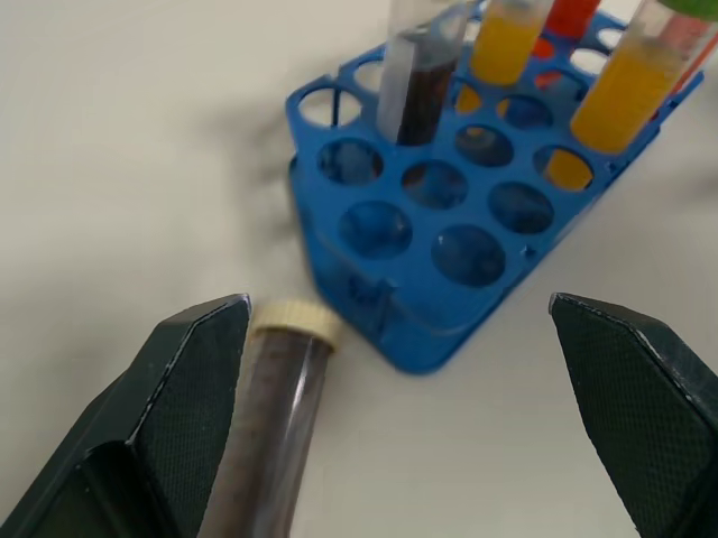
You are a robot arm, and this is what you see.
Where in the image do you see the cream cap, and how far from the camera (in cm)?

297,318, 16.2 centimeters

